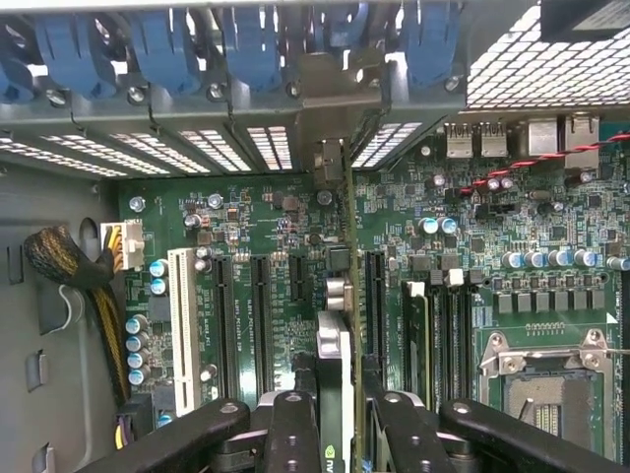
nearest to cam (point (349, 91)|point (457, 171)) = point (349, 91)
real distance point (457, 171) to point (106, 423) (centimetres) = 22.8
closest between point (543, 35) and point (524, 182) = point (543, 35)
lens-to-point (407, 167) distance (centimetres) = 21.1
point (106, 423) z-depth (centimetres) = 19.9
